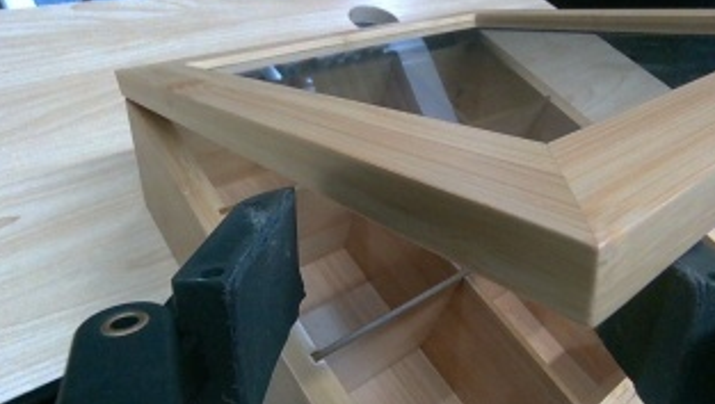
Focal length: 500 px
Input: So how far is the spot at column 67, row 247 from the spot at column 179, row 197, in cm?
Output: Roughly 9.2 cm
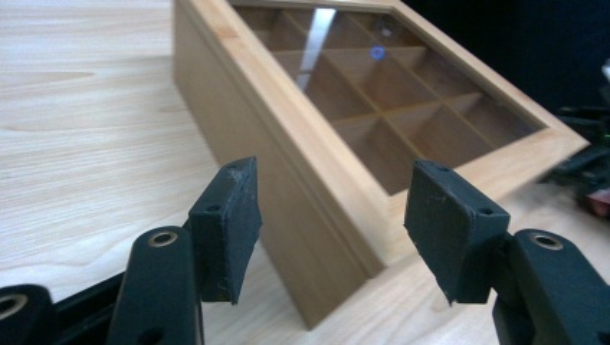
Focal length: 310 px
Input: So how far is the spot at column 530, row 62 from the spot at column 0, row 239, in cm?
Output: Roughly 141.3 cm
